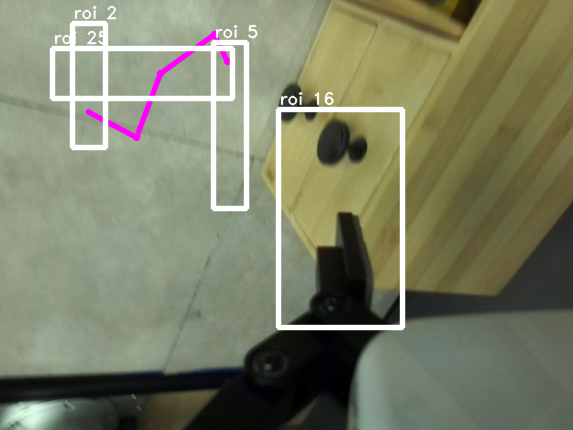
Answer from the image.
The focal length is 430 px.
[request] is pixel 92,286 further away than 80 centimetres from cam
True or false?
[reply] False.
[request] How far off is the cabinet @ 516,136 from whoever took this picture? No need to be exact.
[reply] The camera's distance to the cabinet @ 516,136 comes out to 27 centimetres.
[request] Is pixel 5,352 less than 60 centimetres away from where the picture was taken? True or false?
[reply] True.
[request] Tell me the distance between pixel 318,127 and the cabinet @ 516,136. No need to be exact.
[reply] The direct distance between pixel 318,127 and the cabinet @ 516,136 works out to 14 centimetres.
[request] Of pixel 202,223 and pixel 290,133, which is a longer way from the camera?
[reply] As for pixel 202,223 and pixel 290,133, the farther away is pixel 202,223.
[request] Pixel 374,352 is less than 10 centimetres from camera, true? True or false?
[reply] True.
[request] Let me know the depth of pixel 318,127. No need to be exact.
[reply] The camera is separated from pixel 318,127 by 33 centimetres.
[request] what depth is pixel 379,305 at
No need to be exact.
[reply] The depth of pixel 379,305 is 62 centimetres.
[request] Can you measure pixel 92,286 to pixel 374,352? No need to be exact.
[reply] Measured point to point, pixel 92,286 and pixel 374,352 are 40 centimetres apart.
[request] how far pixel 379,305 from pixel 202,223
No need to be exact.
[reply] The direct distance between pixel 379,305 and pixel 202,223 works out to 32 centimetres.
